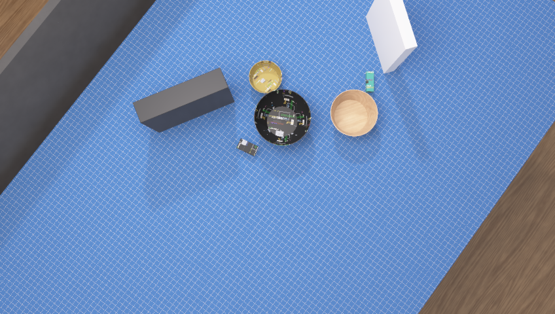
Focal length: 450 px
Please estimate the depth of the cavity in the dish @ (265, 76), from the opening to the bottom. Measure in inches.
~1.1 inches.
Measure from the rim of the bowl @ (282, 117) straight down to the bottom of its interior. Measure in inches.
~2.6 inches.
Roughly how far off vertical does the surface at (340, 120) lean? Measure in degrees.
~90°.
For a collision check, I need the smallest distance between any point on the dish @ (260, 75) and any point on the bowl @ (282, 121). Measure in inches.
~0.6 inches.
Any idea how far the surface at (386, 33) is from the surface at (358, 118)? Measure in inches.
~9.0 inches.
